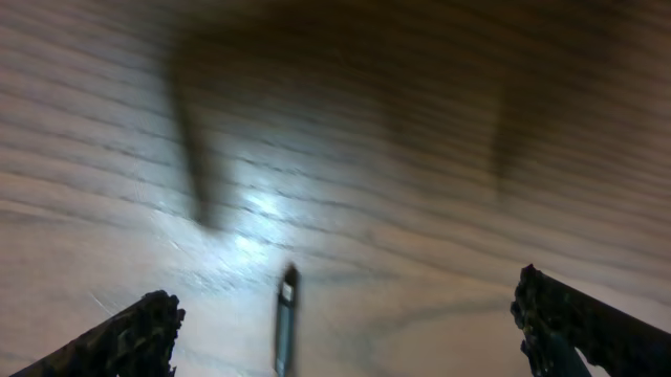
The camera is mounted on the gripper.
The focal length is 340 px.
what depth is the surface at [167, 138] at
10.1 centimetres.
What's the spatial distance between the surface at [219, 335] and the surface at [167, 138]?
About 8.5 centimetres.
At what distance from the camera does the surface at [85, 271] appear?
Maybe 12.0 centimetres.
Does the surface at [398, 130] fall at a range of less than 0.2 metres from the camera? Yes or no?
Yes.
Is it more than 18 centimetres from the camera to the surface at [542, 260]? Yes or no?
No.
